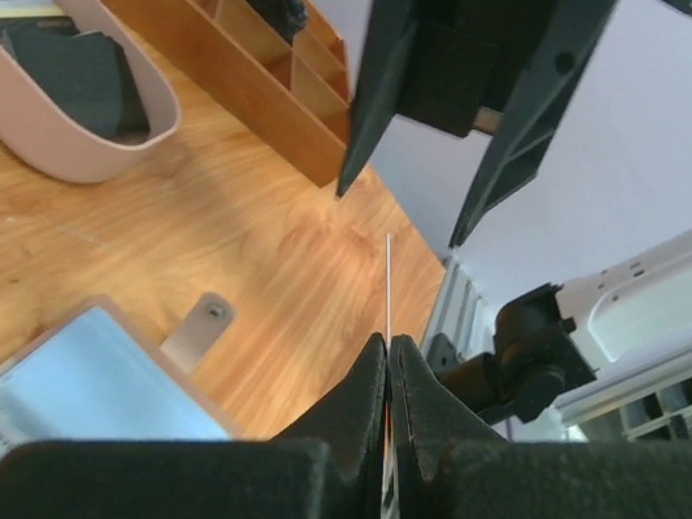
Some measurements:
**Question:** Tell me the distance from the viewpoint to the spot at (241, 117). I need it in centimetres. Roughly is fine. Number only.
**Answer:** 50

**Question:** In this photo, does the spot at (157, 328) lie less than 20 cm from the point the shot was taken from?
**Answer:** no

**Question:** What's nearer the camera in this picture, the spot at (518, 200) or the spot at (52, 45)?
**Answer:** spot at (52, 45)

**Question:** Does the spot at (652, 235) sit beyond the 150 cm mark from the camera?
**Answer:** no

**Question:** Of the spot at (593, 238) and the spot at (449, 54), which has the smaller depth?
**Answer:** spot at (449, 54)

